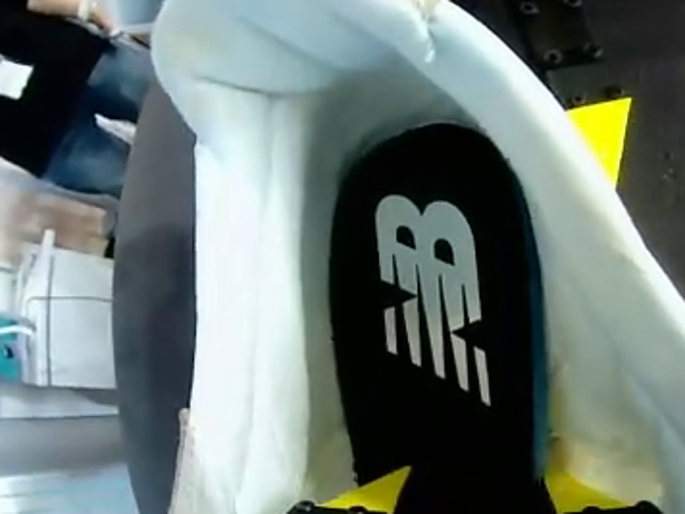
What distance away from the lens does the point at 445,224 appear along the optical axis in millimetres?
101

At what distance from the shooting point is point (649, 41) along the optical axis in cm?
11.4

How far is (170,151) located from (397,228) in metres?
0.292

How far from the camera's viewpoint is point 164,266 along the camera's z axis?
0.934 feet

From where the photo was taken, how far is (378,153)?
11.3cm

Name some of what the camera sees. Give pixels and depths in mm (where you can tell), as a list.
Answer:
- black insole (433, 449)
- white emblem (433, 295): 103 mm

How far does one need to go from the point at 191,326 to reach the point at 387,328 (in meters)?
0.175

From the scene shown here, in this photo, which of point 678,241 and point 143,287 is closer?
point 678,241

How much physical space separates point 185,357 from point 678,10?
1.059 ft

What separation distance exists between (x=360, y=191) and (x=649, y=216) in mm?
93

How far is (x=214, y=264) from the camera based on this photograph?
8.9cm

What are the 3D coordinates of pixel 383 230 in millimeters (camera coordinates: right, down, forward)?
(11, -7, 113)

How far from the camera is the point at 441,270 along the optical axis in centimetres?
10.2

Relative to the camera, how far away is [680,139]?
10.1 cm

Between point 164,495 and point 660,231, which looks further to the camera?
point 164,495

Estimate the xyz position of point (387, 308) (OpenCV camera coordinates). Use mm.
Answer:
(12, 14, 111)

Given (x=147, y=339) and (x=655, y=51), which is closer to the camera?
(x=655, y=51)

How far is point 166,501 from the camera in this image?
0.250 m
